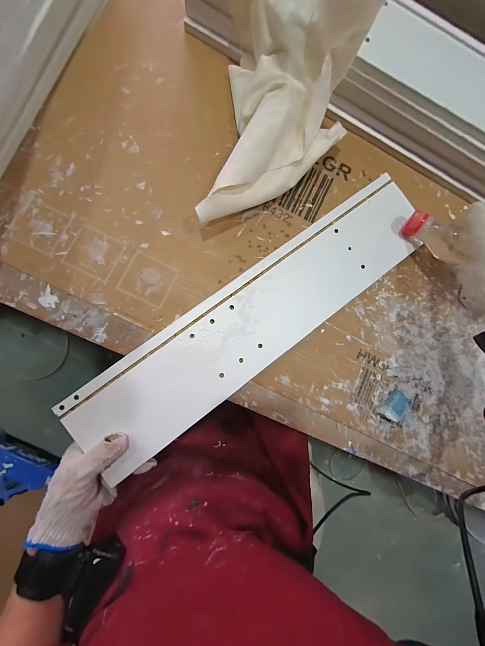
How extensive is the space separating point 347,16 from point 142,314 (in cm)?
41.1

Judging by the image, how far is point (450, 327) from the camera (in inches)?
14.72

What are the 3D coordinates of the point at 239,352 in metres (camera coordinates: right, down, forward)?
(-0.004, 0.040, 0.324)

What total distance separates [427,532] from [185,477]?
4.485 ft

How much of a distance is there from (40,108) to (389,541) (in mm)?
1774

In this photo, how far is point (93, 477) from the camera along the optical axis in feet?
0.899

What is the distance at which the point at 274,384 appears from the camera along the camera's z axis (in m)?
0.337

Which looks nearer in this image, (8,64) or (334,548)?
(8,64)

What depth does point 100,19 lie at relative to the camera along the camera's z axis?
353 millimetres

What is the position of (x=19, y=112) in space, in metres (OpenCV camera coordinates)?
(-0.283, -0.269, 0.312)

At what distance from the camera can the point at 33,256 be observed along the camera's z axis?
0.315 m

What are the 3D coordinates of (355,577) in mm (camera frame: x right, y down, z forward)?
(495, 1115, 1074)

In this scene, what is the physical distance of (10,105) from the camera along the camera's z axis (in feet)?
0.985

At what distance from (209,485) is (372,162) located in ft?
1.738

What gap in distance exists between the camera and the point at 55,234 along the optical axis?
1.051 feet

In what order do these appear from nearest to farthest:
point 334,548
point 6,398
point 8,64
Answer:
point 8,64
point 6,398
point 334,548

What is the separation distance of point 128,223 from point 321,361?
327 millimetres

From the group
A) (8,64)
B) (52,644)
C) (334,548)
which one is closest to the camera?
(52,644)

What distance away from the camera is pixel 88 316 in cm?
32.3

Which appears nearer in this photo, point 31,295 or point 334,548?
point 31,295

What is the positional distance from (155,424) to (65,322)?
0.579 feet

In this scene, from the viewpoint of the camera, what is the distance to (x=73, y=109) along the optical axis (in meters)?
0.337

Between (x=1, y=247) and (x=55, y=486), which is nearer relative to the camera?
(x=55, y=486)
